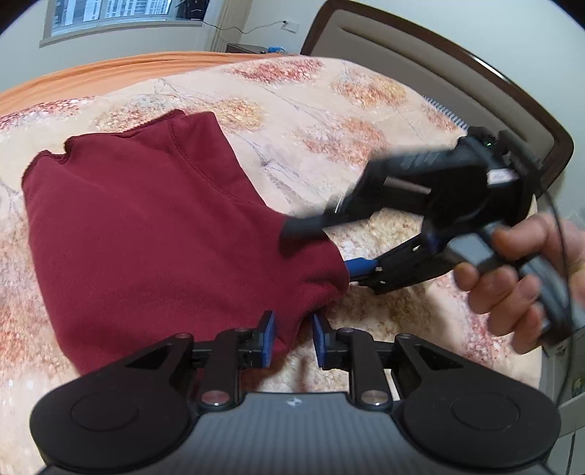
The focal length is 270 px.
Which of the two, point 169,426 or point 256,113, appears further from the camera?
point 256,113

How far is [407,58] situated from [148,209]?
1.665 m

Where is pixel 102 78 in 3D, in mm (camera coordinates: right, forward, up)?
(-660, 605, 602)

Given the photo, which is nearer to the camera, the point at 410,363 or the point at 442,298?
the point at 410,363

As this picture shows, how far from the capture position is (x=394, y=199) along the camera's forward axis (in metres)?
0.154

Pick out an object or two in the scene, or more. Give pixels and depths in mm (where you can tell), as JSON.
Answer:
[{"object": "dark red small garment", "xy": [153, 227]}, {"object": "window", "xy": [109, 14]}, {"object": "floral bedspread", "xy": [329, 109], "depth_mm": 526}, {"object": "nightstand", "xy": [252, 48], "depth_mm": 1721}, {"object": "orange sheet", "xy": [109, 73], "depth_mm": 645}]

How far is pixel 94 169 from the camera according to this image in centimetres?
19.5

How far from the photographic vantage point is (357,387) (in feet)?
0.211

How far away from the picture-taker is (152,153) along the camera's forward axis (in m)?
0.227

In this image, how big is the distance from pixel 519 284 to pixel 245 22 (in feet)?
9.588

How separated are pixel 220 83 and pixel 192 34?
224.1cm

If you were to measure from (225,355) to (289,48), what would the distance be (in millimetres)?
2407

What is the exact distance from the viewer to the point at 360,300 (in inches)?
9.29

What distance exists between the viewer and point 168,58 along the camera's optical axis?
0.849m

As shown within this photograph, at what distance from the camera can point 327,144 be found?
422 millimetres

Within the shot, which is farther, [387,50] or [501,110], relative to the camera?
[387,50]

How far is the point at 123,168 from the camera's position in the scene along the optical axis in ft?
0.671

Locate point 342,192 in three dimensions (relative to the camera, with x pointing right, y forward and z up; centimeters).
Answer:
(6.0, 34.2, 8.0)
